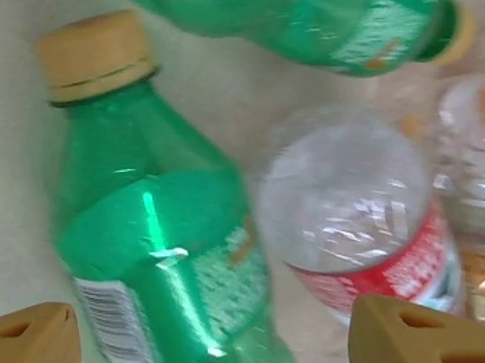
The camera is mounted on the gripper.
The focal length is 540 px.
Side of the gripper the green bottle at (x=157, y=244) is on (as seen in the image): left
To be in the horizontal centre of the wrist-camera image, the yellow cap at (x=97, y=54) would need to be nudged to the right.
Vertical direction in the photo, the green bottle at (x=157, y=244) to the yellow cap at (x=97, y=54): up.
